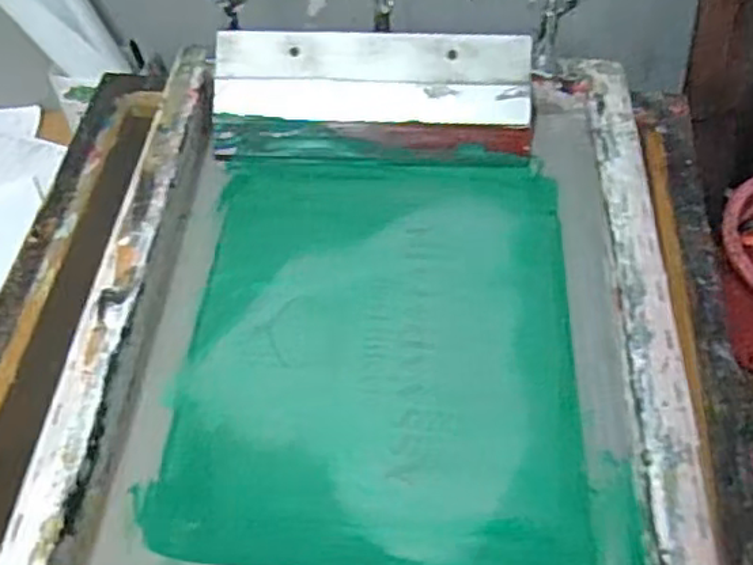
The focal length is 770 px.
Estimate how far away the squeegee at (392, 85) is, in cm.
60.4
